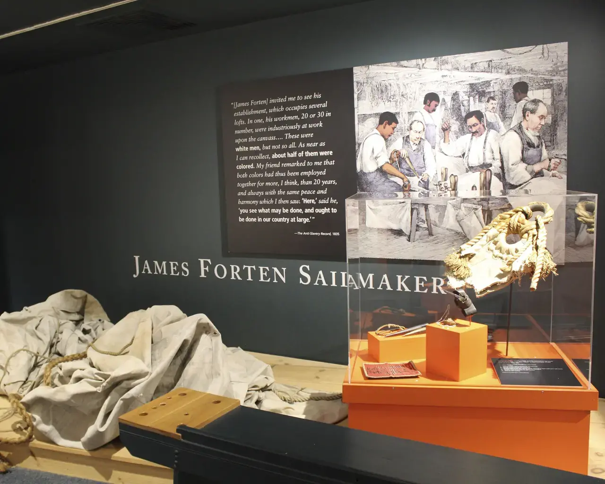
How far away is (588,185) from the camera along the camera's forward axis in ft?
8.24

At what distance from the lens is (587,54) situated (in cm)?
243

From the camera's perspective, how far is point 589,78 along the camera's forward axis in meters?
2.44

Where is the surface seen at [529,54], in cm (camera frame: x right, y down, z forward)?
(113, -93, 252)

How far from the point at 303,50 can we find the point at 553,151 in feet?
5.00

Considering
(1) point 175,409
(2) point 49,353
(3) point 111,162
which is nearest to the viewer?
(1) point 175,409

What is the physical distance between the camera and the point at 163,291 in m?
3.74

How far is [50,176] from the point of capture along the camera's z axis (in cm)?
411

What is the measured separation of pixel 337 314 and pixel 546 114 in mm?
1609

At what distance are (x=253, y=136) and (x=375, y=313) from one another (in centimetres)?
151

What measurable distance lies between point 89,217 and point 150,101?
107 centimetres

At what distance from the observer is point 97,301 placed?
125 inches

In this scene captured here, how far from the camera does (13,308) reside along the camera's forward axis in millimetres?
4504

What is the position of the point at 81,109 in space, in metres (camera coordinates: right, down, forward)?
(-1.69, -1.02, 3.89)

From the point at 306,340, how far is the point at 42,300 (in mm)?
2437

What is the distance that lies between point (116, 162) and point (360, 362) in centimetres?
253

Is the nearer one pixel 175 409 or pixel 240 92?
pixel 175 409

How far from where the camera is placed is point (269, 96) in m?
3.17

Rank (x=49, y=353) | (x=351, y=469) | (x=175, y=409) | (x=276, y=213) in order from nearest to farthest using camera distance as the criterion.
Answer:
1. (x=351, y=469)
2. (x=175, y=409)
3. (x=49, y=353)
4. (x=276, y=213)

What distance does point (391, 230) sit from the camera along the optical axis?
7.66ft

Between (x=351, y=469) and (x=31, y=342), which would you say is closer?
(x=351, y=469)

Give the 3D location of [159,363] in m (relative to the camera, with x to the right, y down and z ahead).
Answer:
(-0.64, 0.54, 2.27)
